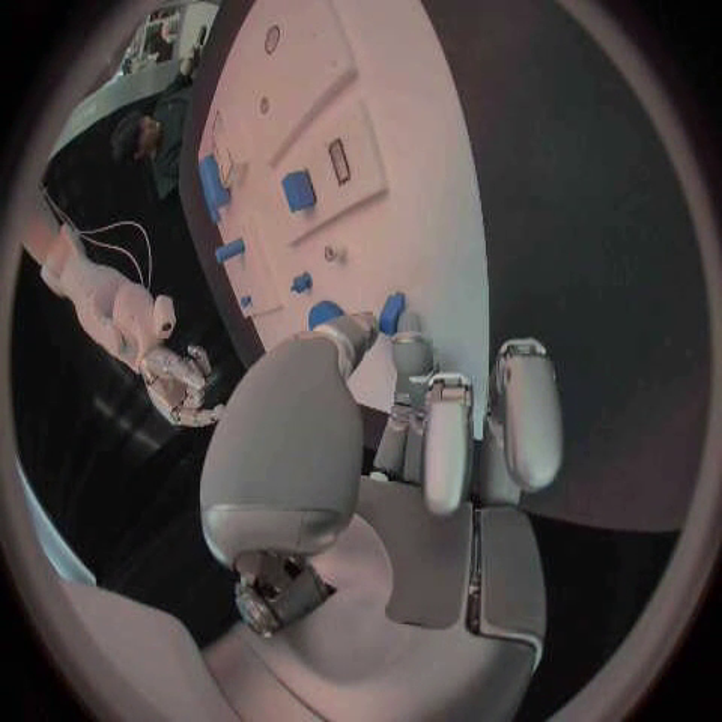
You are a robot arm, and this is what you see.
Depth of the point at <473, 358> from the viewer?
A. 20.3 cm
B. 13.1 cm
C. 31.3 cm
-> B
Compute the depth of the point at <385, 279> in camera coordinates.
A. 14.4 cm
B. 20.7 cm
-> A
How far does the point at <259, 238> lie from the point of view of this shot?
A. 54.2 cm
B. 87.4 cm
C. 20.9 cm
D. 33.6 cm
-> C
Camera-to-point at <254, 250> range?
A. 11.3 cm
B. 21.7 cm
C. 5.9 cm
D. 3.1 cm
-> B
